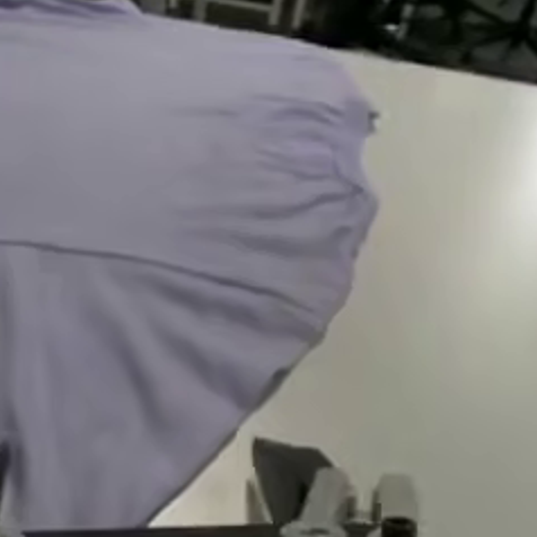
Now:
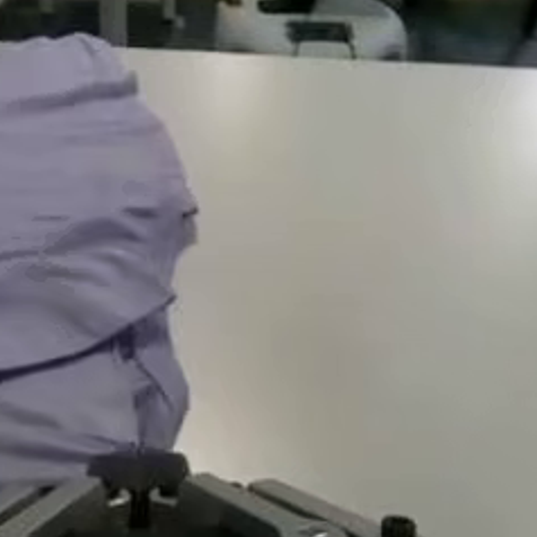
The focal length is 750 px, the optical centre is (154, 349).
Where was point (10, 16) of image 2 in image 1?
hidden
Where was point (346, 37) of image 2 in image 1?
hidden
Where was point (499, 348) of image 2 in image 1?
out of view
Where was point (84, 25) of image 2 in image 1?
hidden
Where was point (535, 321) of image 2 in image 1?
out of view
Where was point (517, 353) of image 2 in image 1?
out of view
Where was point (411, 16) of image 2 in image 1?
hidden
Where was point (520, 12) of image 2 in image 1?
hidden
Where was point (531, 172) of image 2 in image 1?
out of view
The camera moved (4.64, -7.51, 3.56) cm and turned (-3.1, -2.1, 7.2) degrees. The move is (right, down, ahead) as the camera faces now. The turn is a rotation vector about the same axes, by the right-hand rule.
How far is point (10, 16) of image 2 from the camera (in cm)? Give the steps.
Match in image 1: hidden, so can't triangulate
Depth by eye: about 295.4 cm
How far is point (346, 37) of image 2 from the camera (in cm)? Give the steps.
Match in image 1: hidden, so can't triangulate
Depth by eye: about 207.4 cm
